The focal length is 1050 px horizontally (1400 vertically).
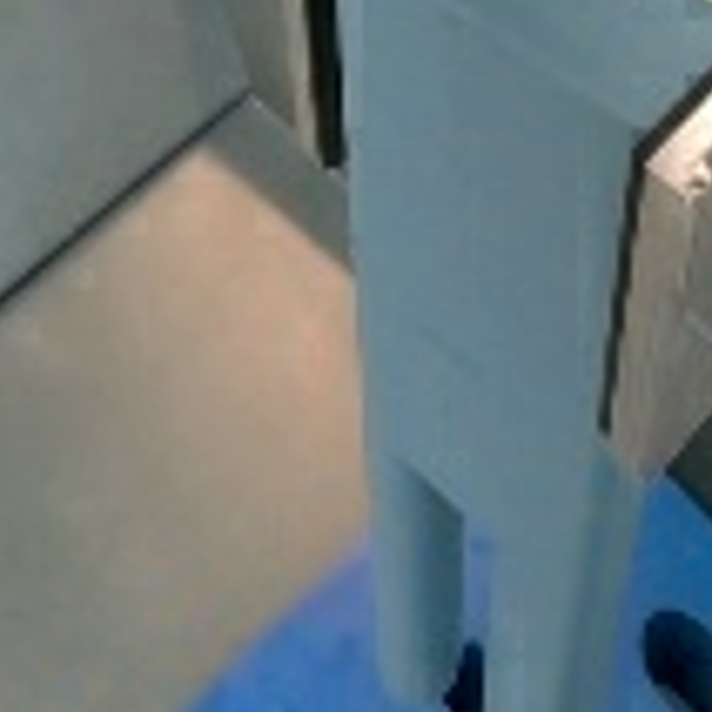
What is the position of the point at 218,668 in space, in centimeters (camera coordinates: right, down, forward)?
(-5.9, 10.3, 45.9)

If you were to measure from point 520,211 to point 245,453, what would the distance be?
397mm

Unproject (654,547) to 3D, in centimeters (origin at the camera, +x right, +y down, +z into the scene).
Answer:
(12.2, 5.9, 41.7)

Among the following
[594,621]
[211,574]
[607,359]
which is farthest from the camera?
[211,574]

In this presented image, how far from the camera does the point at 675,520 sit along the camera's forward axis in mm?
423

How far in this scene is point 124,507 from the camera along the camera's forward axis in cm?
50.1

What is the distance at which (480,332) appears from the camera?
144 mm

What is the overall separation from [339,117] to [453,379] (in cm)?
3.3

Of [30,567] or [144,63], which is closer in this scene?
[30,567]

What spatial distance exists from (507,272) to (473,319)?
1.2 centimetres

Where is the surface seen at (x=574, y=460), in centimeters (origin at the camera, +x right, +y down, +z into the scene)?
(3.0, 1.1, 14.1)

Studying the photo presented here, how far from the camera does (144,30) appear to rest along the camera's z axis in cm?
60.2

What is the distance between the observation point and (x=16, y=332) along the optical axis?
21.81 inches

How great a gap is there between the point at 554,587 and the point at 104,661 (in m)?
0.34

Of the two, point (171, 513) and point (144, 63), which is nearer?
point (171, 513)

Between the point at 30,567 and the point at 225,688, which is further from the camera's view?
the point at 30,567

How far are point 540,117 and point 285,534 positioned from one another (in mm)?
385

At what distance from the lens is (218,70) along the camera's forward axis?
621mm

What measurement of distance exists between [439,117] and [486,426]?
0.04 metres

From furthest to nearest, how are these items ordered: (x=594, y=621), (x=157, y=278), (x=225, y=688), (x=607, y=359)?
1. (x=157, y=278)
2. (x=225, y=688)
3. (x=594, y=621)
4. (x=607, y=359)

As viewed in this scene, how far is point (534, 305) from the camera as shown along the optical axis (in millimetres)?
132

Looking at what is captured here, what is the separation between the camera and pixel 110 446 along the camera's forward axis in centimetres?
51.8

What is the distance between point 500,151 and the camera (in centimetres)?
12.4
